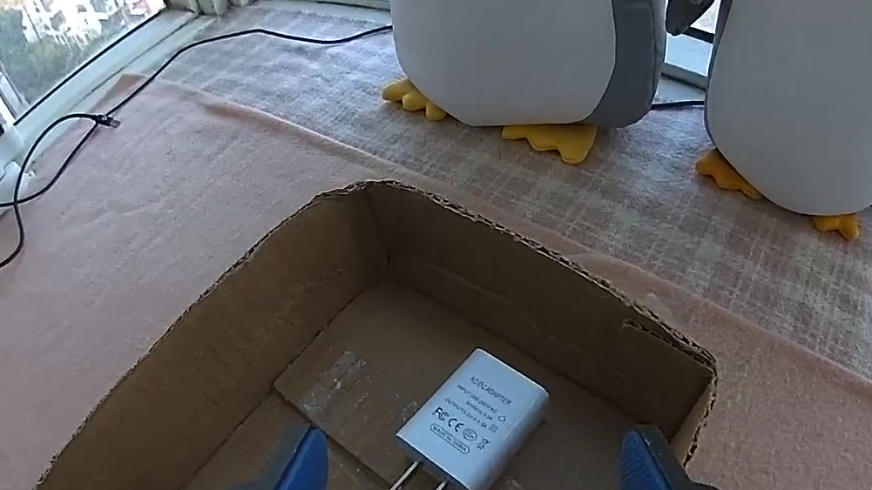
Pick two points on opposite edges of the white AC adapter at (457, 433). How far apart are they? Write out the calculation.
Actual size ~ 3.5 cm
Opposite edges: (422, 407), (502, 468)
Size in the image = sqrt((502 - 422)**2 + (468 - 407)**2) = 101 px
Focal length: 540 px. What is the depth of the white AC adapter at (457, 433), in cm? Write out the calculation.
Distance from the camera = focal length * actual size / size in the image = 540 * 3.5 / 101 = 18.7 cm
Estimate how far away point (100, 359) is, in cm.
25.5
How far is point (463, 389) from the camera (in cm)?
19.1
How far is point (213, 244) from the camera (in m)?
0.29
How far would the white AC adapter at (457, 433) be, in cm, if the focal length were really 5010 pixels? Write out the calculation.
Distance from the camera = focal length * actual size / size in the image = 5010 * 3.5 / 101 = 173.6 cm
